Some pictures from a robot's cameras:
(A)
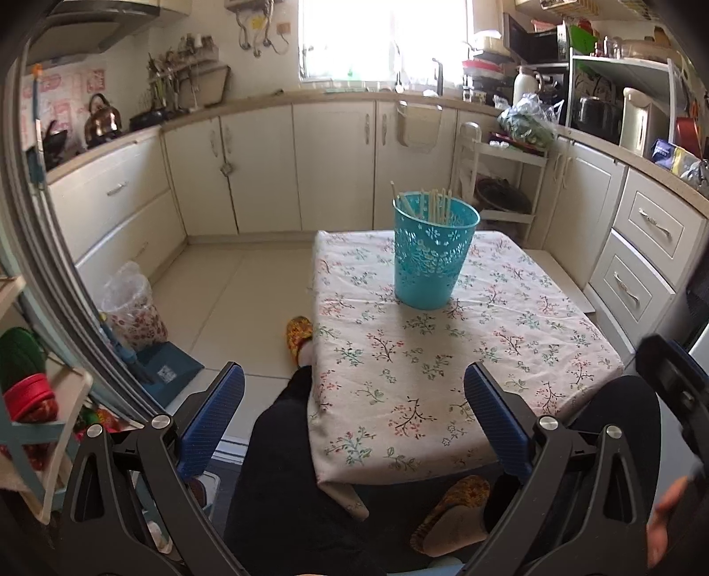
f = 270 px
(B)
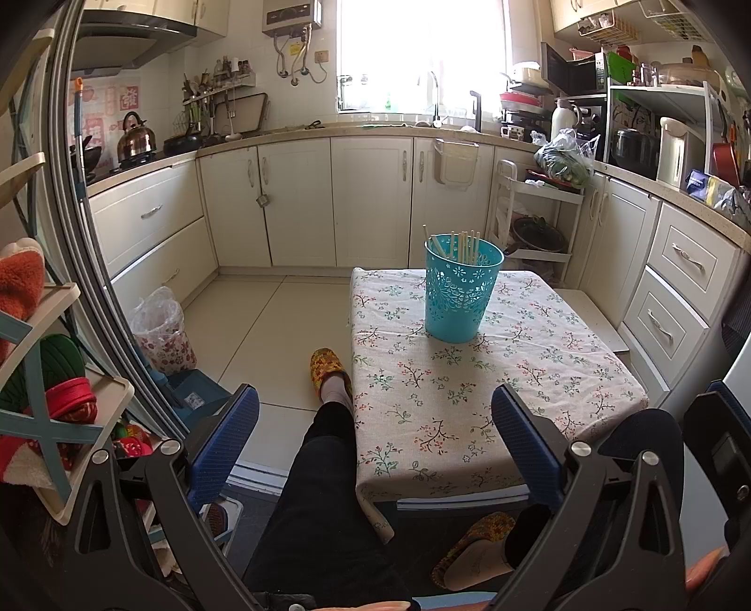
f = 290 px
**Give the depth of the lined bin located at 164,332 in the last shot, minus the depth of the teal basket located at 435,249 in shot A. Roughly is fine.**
446 mm

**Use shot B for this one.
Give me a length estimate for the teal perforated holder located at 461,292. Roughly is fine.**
About 199 mm

